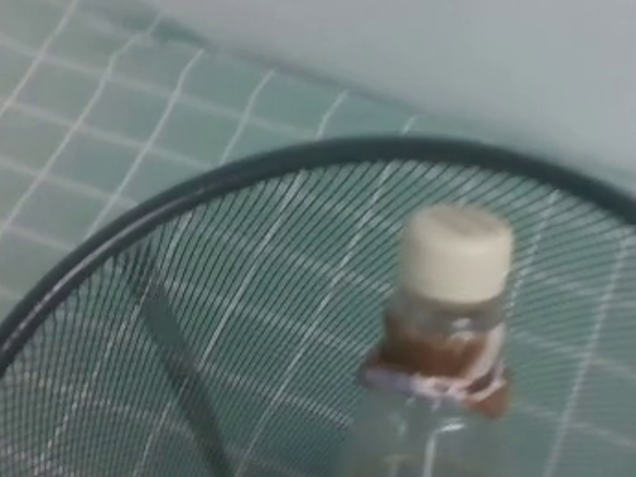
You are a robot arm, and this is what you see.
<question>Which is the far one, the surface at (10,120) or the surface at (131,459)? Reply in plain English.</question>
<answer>Of the surface at (10,120) and the surface at (131,459), the one sitting further away is the surface at (10,120).</answer>
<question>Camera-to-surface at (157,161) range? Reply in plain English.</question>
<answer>From where the picture was taken, the surface at (157,161) is about 71.6 cm away.</answer>
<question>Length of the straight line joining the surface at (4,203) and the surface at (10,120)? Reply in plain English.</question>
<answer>Measured point to point, the surface at (4,203) and the surface at (10,120) are 6.5 cm apart.</answer>
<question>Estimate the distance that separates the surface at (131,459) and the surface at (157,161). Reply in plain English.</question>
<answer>The 3D distance between the surface at (131,459) and the surface at (157,161) comes to 19.2 cm.</answer>
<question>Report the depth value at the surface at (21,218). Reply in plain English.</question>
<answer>From where the picture was taken, the surface at (21,218) is about 70.9 cm away.</answer>
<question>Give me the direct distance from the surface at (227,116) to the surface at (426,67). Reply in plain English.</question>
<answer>The distance separating the surface at (227,116) and the surface at (426,67) is roughly 14.0 cm.</answer>
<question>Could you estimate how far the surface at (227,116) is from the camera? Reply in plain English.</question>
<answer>Looking through the camera, the surface at (227,116) is about 73.1 cm away.</answer>
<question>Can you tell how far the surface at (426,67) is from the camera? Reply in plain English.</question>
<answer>Measured from the camera, the surface at (426,67) is 67.0 cm away.</answer>
